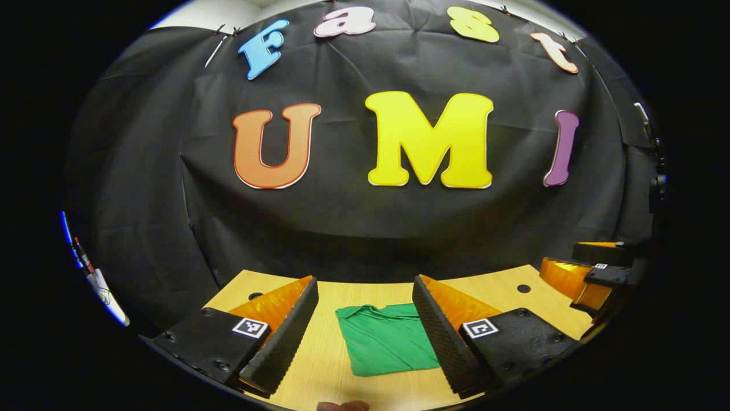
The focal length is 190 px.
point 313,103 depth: 0.367 m.
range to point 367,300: 0.410 m.
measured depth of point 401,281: 0.472 m.
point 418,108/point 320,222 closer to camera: Point 418,108.
